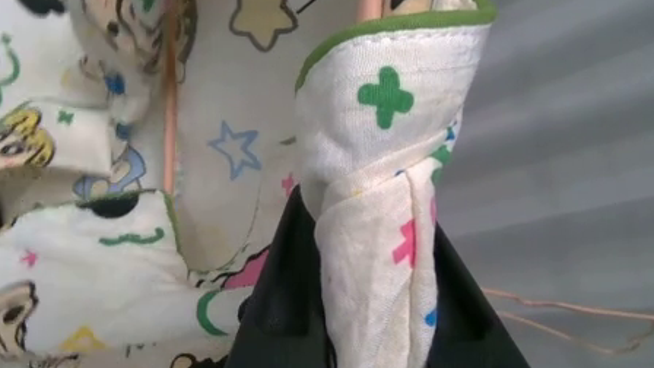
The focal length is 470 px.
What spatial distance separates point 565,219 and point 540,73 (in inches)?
13.25

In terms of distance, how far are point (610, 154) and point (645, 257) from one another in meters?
0.222

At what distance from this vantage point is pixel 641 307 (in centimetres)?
96.1

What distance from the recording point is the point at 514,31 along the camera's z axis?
1149 millimetres

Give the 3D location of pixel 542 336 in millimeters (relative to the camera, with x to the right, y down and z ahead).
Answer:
(492, 350, 1080)

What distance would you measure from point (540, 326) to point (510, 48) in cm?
65.3

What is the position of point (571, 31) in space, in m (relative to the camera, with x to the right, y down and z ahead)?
(0.535, -0.334, 1.066)

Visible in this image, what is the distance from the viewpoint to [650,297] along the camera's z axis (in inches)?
37.74

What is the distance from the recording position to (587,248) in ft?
3.375

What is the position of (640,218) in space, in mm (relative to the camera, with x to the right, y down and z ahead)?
(634, 70, 972)

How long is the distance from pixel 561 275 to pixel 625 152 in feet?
0.957

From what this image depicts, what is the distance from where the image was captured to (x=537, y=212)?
43.18 inches

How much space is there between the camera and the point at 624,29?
1005 mm

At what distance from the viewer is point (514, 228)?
1129 millimetres

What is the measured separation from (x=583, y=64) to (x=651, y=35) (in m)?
0.128

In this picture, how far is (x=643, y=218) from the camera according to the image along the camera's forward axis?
3.183ft

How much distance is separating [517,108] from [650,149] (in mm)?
284

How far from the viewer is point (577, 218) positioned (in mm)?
1043
